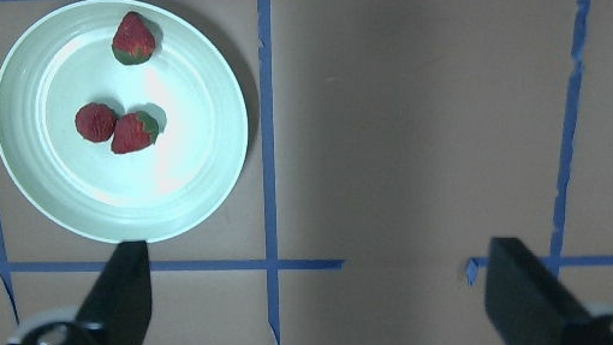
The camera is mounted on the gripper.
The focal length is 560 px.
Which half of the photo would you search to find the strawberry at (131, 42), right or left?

left

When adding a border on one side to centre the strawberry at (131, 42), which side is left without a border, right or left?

right

